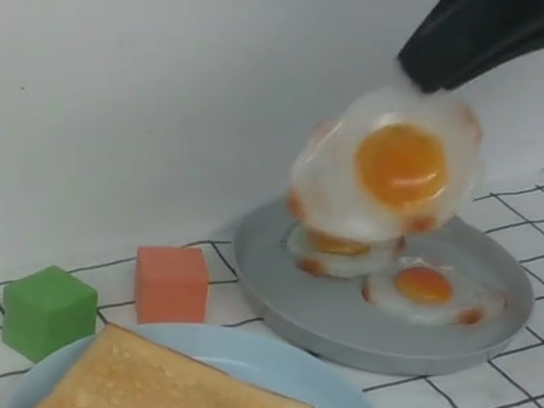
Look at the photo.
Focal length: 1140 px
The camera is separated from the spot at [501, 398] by 26.4 inches.
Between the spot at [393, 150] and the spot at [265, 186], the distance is 9.2 inches.
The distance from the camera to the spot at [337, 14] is 27.9 inches.
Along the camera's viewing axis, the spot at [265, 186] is 29.5 inches out.
